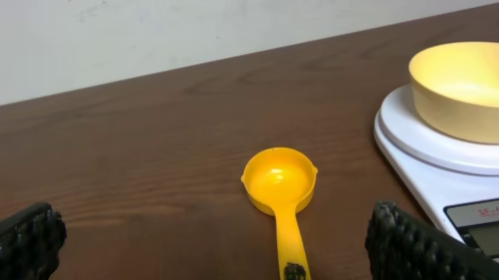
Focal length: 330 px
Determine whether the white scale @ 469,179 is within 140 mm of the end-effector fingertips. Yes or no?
no
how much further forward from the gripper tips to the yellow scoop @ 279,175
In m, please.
0.190
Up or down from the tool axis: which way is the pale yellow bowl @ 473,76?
down
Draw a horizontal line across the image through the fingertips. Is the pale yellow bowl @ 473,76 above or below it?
above
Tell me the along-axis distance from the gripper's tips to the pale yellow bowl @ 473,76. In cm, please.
23.5
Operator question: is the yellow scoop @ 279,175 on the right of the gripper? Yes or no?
yes
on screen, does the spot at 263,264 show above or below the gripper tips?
below
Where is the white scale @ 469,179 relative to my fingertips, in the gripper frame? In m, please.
0.202 to the right / 0.092 down / 0.137 forward
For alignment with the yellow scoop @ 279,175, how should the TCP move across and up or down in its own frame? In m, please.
0.061 to the right / 0.129 down
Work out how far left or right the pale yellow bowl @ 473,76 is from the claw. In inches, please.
10.1 to the right
